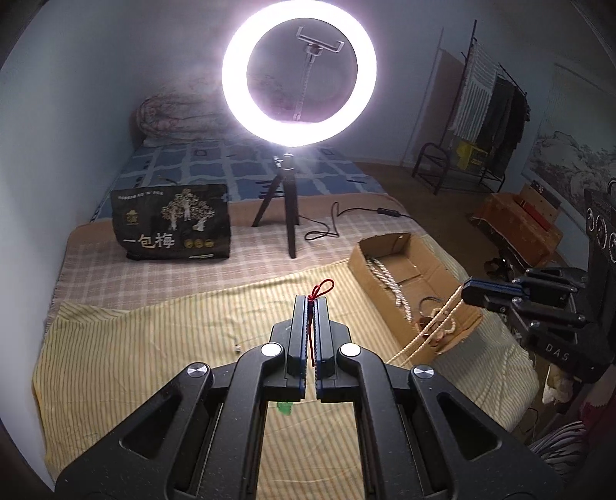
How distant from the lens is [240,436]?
4.0cm

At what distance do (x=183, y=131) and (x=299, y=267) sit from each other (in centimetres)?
89.9

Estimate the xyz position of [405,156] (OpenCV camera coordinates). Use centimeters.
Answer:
(98.6, -87.5, 215.4)

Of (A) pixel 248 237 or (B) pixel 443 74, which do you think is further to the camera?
(B) pixel 443 74

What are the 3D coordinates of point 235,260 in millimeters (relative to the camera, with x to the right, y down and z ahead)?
(-142, 36, 449)

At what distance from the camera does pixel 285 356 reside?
7.9 cm

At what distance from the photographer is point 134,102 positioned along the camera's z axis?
73.7 cm

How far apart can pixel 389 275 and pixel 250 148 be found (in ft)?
2.674

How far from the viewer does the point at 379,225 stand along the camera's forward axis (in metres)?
0.631

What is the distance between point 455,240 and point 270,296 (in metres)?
1.379

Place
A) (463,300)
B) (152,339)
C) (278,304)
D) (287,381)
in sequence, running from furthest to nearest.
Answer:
(278,304) > (152,339) > (463,300) > (287,381)

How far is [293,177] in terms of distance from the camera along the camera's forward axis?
43.7cm

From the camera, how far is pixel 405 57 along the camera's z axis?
56.10 inches

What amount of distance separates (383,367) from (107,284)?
483 mm

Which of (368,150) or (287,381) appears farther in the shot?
(368,150)

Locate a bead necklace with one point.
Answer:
(431,327)

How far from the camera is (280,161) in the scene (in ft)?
1.356

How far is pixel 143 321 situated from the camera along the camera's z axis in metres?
0.299
